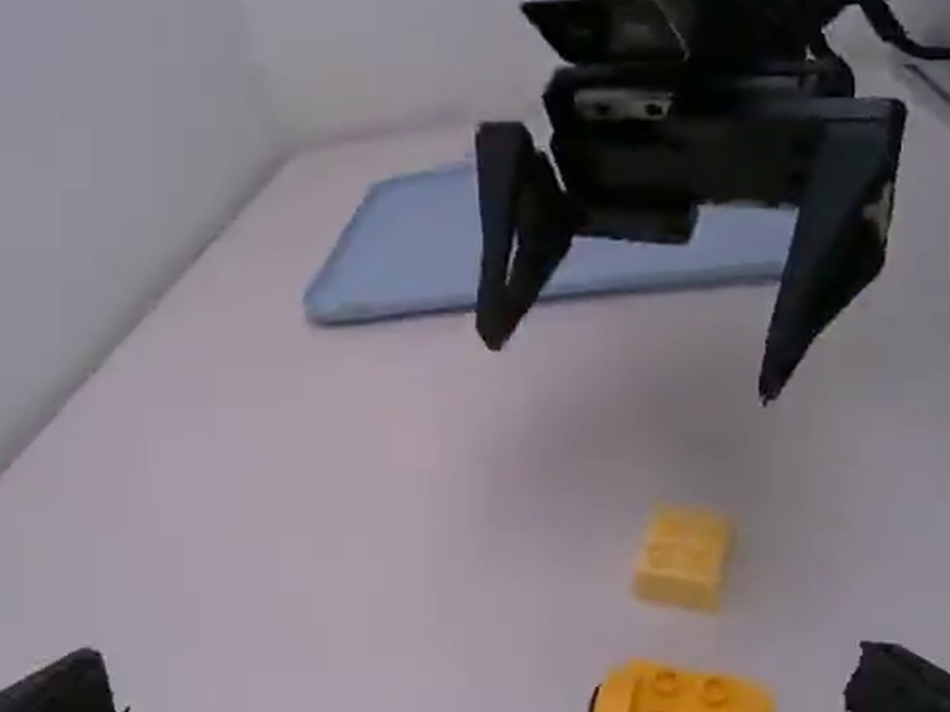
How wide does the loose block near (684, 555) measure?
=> Probably around 3.5 centimeters.
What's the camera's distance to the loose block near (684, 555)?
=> 30.9 centimeters or so.
